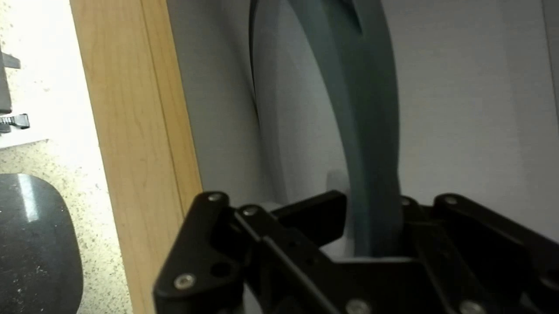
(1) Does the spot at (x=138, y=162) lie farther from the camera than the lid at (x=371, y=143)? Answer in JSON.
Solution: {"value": true}
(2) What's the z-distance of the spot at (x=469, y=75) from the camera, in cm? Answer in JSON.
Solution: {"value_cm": 40.8}
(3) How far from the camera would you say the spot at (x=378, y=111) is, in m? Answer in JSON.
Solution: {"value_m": 0.101}
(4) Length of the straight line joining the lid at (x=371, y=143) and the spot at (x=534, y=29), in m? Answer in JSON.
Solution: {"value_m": 0.432}
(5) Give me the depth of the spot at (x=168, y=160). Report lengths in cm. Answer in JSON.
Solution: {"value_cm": 20.2}
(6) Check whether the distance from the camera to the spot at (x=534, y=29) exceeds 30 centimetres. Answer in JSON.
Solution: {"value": true}
